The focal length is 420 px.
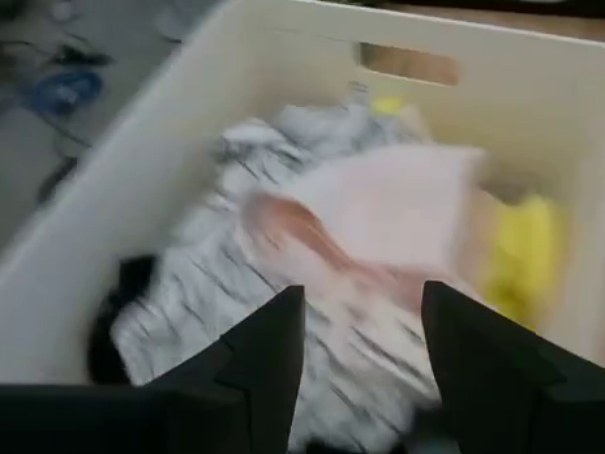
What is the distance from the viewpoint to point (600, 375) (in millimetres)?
59

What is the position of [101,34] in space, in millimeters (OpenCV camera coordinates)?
(-993, -952, 2157)

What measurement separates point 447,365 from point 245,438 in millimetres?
50

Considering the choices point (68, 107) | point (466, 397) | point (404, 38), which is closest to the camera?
point (466, 397)

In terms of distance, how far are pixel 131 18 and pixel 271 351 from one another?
99.20 inches

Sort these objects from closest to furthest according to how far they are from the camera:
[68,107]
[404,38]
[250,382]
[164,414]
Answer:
[164,414], [250,382], [404,38], [68,107]

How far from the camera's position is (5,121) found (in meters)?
1.94

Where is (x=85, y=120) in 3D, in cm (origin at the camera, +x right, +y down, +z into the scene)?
(-91.6, -45.0, 185.0)

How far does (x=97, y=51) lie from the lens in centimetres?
209.1

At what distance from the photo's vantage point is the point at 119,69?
198.8 centimetres

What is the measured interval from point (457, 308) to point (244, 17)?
32.6 cm

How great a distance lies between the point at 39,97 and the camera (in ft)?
6.53

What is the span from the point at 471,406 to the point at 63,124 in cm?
212.0

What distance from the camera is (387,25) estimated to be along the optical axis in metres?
0.30

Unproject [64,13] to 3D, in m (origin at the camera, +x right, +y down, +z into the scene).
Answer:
(-1.259, -1.132, 2.325)

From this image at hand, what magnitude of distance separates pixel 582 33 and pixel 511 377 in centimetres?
64.8

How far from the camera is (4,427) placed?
3.5 cm

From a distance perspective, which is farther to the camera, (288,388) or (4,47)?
(4,47)

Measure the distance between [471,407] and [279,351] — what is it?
38 millimetres

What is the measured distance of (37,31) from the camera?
89.45 inches

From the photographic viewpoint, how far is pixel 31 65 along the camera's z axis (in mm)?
2130

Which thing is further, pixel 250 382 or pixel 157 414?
pixel 250 382

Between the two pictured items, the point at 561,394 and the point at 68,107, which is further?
the point at 68,107
